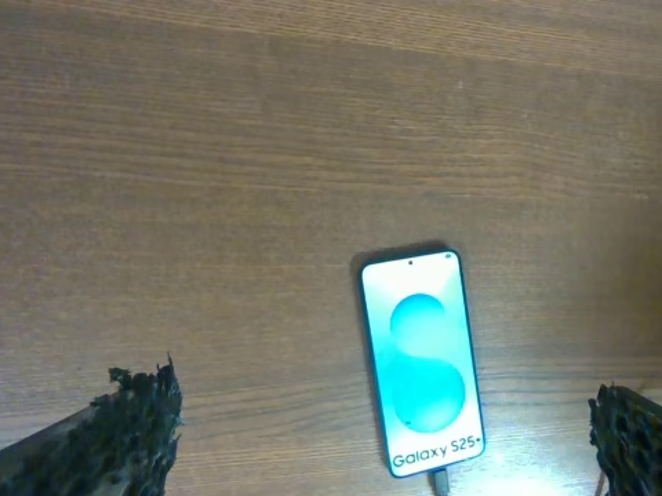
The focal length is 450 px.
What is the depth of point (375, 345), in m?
0.32
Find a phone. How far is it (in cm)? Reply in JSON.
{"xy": [414, 298], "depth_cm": 32.0}
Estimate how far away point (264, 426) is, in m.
0.30
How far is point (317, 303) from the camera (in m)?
0.31
